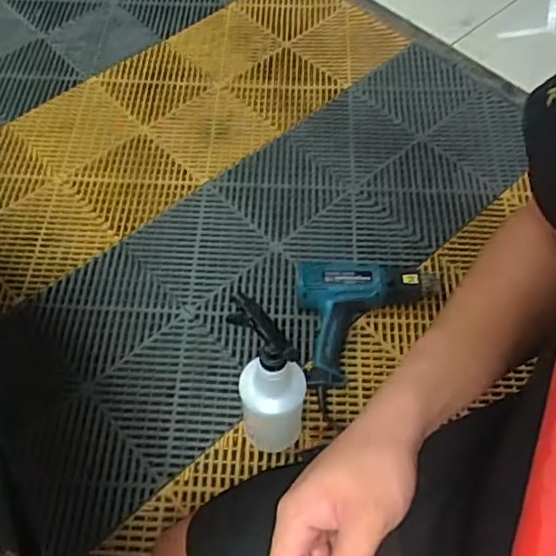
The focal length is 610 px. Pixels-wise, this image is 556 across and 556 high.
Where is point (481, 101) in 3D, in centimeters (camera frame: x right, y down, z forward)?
(41.8, -36.3, 125.3)

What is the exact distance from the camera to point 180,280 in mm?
1039

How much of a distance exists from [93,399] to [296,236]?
1.434 ft

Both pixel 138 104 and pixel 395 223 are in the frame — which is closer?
pixel 395 223

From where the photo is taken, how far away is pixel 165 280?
1039 millimetres

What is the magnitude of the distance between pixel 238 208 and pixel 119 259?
0.235 meters

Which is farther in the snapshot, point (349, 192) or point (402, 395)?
point (349, 192)

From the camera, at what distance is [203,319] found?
3.291 feet

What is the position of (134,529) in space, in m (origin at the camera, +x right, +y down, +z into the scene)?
(-0.195, 0.342, 0.829)

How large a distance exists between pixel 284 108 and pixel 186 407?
668mm

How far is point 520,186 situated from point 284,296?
0.499 m

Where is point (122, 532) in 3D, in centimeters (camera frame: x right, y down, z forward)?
(-21.0, 34.5, 82.7)

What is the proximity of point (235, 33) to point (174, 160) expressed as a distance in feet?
1.273

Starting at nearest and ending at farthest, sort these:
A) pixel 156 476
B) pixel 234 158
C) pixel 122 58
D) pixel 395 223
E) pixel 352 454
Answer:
pixel 352 454
pixel 156 476
pixel 395 223
pixel 234 158
pixel 122 58

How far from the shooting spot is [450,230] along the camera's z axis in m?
1.108

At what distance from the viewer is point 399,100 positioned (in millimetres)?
1265

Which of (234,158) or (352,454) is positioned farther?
(234,158)

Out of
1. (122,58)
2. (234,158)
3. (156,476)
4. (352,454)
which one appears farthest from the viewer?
(122,58)

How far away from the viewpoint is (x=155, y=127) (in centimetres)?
124.9

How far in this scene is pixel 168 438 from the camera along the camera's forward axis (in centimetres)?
90.4

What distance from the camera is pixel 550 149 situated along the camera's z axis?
0.458m

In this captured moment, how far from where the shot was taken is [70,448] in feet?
2.900

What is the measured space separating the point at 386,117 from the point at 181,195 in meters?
0.451
